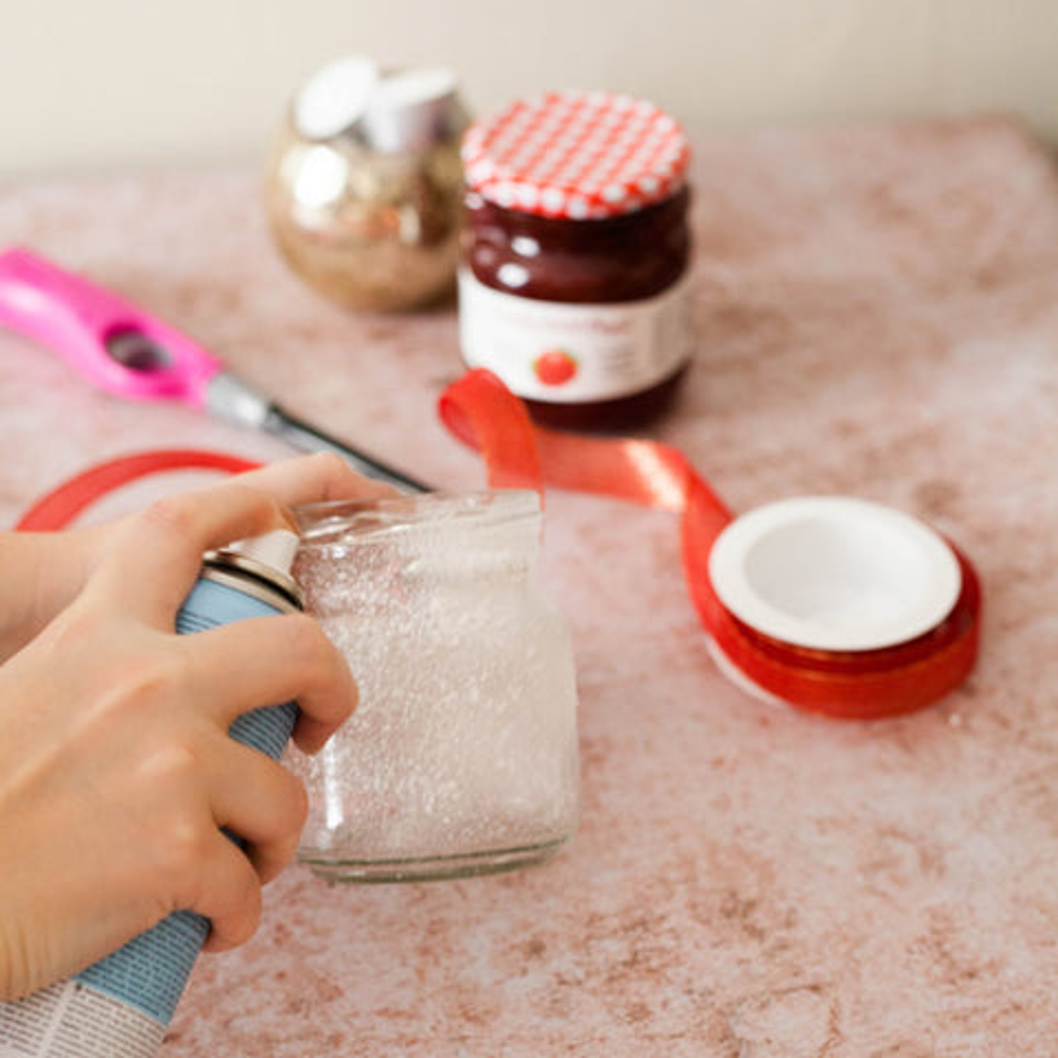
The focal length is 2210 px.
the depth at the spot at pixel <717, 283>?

31.3 inches

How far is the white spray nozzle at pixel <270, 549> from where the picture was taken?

21.4 inches

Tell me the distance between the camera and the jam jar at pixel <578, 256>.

26.4 inches

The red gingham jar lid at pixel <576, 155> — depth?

26.9 inches

